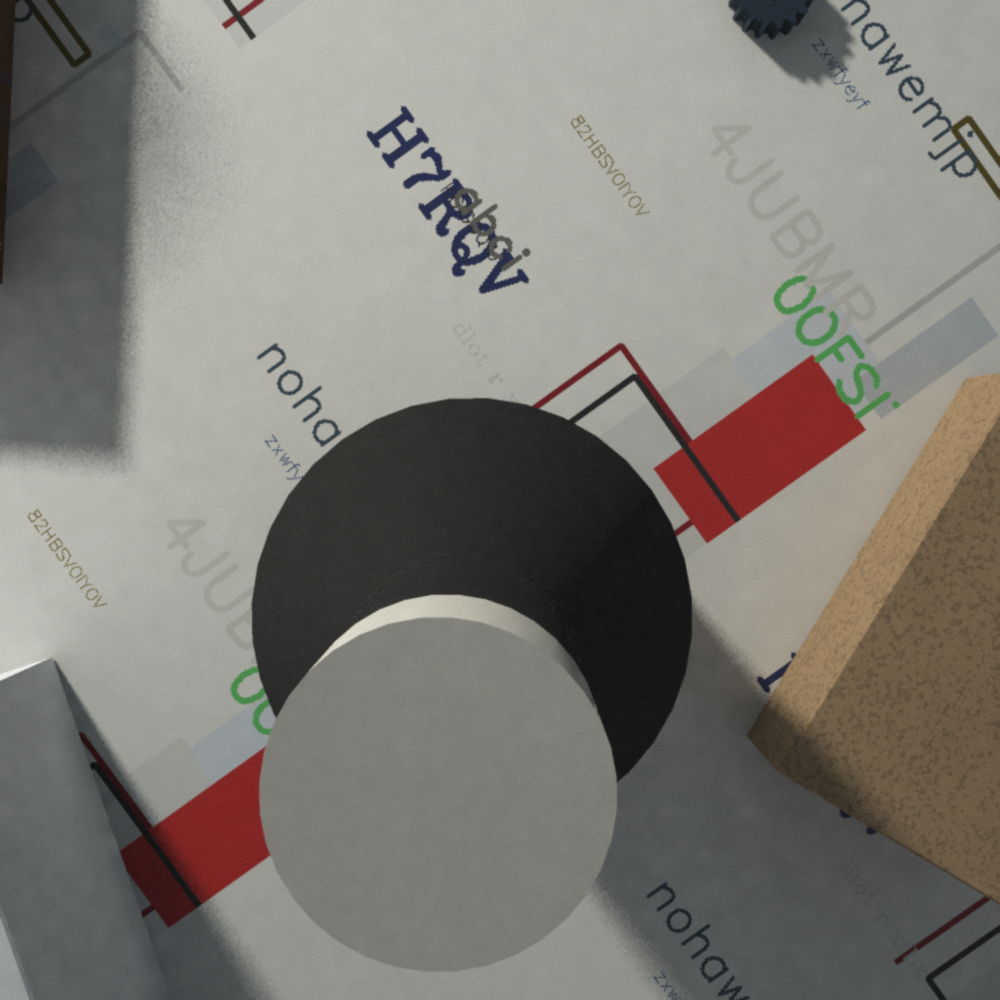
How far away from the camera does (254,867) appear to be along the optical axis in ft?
1.357

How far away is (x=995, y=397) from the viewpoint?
14.56 inches

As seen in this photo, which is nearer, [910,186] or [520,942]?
[520,942]

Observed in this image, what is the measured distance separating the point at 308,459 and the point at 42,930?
15.5 cm

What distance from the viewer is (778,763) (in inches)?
14.46

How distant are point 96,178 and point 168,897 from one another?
0.748 feet

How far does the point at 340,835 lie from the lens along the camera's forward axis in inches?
4.29

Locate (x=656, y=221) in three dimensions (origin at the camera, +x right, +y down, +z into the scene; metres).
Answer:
(0.049, -0.087, 0.406)

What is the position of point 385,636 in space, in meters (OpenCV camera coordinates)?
(-0.010, 0.011, 0.108)

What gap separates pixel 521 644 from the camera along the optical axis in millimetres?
108

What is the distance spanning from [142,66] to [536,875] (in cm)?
35.8

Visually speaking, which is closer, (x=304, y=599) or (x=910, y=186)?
(x=304, y=599)

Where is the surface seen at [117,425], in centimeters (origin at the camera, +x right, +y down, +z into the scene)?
(-12.0, -2.3, 40.9)

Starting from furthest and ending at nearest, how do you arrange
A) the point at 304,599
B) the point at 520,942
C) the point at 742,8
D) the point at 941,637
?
the point at 742,8, the point at 941,637, the point at 304,599, the point at 520,942

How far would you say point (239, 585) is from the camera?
1.346ft

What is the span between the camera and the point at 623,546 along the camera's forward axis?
7.86 inches

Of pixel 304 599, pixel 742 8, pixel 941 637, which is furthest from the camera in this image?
pixel 742 8

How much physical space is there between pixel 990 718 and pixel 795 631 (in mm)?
67

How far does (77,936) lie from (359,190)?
0.235 meters

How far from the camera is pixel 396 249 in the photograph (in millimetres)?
406

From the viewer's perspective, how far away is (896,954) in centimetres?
41.4

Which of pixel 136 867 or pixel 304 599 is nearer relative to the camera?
pixel 304 599
